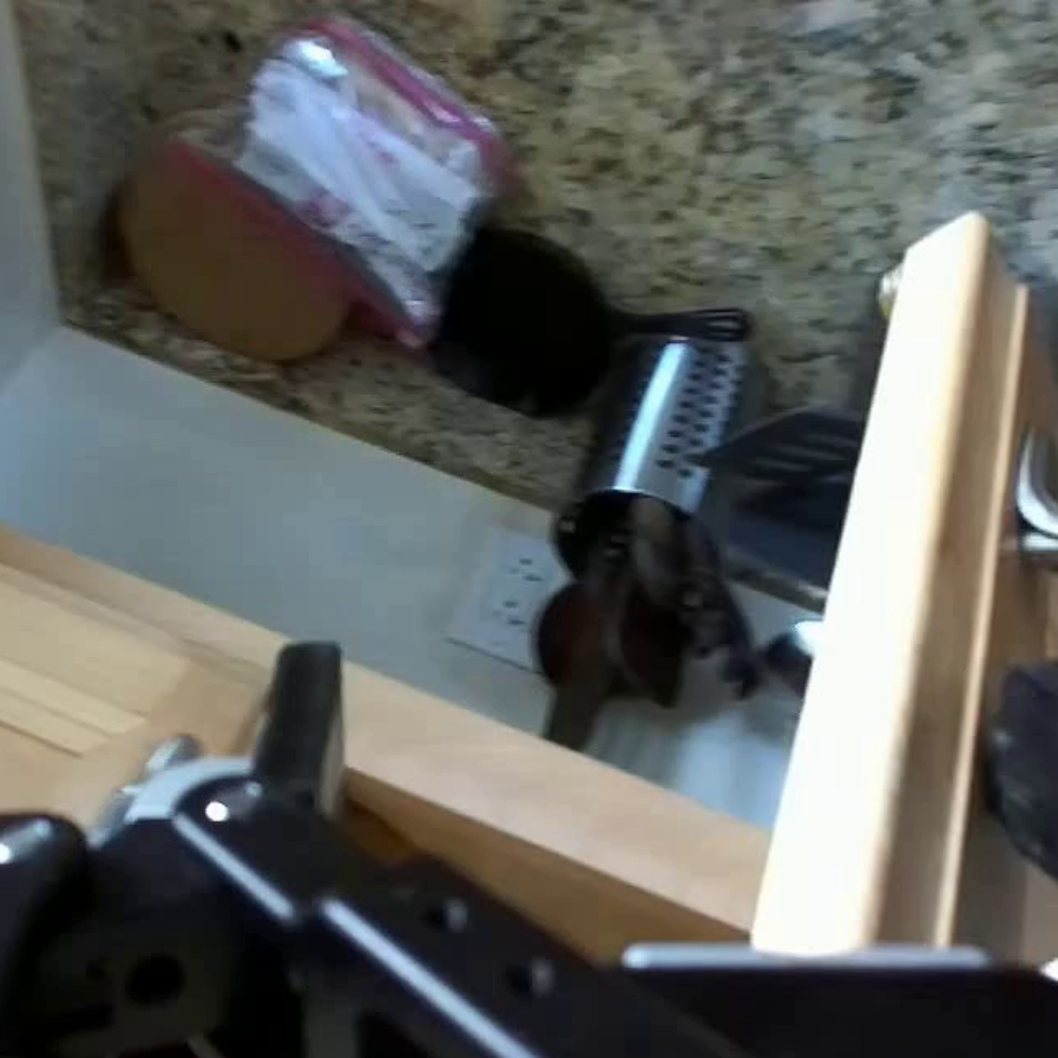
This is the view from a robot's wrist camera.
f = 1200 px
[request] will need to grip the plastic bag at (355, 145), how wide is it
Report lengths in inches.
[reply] roughly 6.6 inches
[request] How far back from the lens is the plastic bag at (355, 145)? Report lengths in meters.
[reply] It's 0.776 meters away.
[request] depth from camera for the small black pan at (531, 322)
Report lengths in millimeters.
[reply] Depth: 893 millimeters.
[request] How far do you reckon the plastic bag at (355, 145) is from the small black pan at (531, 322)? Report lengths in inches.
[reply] approx 7.5 inches
